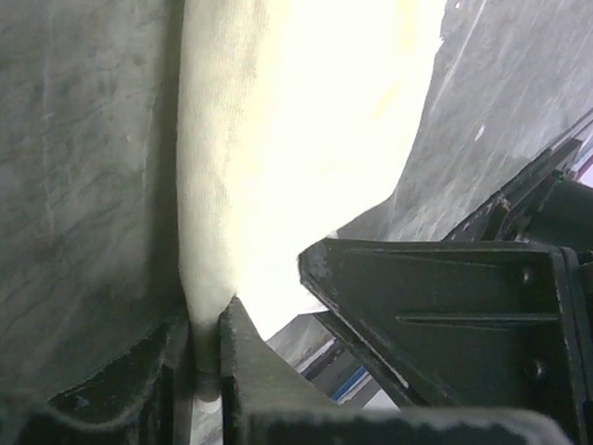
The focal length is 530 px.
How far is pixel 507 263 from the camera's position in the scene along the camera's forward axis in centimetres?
17.9

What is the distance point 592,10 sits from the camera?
369 millimetres

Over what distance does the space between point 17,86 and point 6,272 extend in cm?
3.6

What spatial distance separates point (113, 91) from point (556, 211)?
0.448 m

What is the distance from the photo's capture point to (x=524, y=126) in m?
0.374

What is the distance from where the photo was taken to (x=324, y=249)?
0.176 meters

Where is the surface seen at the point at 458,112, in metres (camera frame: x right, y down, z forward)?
(0.074, -0.051, 0.257)

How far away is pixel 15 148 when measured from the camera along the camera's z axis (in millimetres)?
85

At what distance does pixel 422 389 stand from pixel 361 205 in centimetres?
6.1

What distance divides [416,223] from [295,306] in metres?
0.132

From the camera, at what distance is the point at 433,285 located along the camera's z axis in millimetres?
175

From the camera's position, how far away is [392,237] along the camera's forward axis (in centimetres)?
26.3

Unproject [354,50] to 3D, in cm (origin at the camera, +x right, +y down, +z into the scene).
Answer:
(1.5, -4.5, 14.1)

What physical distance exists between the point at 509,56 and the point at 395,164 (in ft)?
0.438

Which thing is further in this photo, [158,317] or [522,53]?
[522,53]

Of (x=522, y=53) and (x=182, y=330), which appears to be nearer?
(x=182, y=330)

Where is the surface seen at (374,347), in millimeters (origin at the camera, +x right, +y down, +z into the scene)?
(24, 40, 169)

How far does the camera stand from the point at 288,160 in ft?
0.447

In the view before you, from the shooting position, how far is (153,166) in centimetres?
11.4

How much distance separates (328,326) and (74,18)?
128 millimetres

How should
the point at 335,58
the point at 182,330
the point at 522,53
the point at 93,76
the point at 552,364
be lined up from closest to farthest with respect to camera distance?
the point at 93,76 < the point at 182,330 < the point at 335,58 < the point at 552,364 < the point at 522,53

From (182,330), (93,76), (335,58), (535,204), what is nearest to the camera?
(93,76)

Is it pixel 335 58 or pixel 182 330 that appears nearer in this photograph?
pixel 182 330
